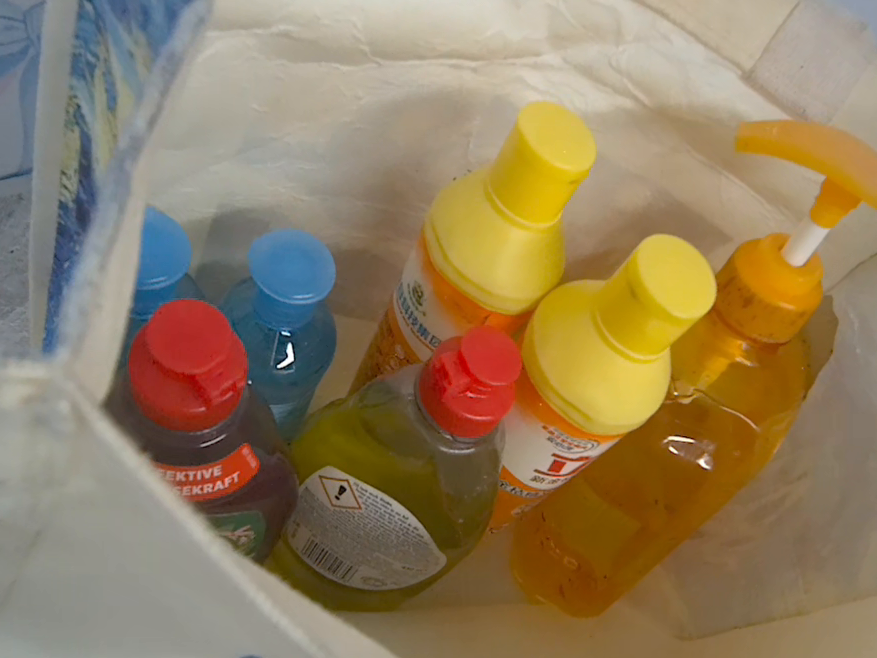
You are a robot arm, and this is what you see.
Q1. i wonder if the red cap seen at (469, 376) is wider than 5 cm
A1. No

